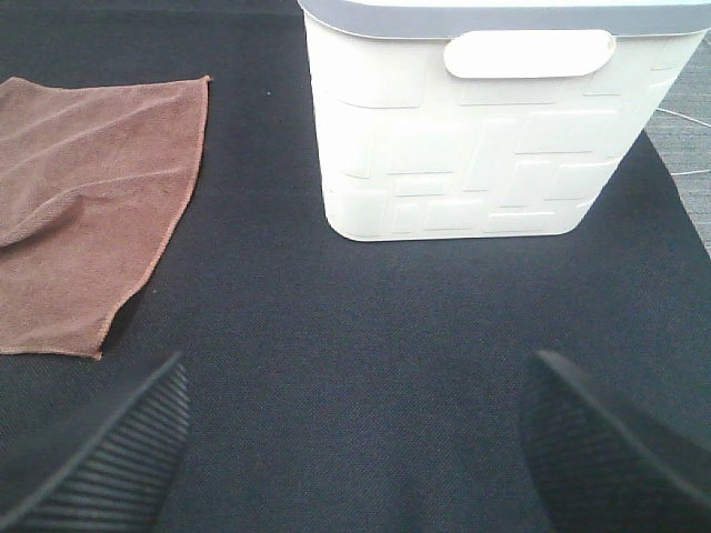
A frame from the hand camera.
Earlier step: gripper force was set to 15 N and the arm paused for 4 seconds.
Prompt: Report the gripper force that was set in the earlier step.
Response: 15 N

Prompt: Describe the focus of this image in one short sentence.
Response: The dark ridged fingers in the foreground are blurry, while the surface and objects beyond them are fairly sharp.

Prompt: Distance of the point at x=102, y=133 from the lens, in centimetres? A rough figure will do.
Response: 52 cm

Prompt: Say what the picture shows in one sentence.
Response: A white plastic bin with a grey rim and a reddish-brown cloth rest on a dark fabric surface, with two dark gripper fingers in the foreground.

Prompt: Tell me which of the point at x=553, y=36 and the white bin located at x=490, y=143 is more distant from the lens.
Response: the white bin located at x=490, y=143

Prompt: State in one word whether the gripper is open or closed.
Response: Open

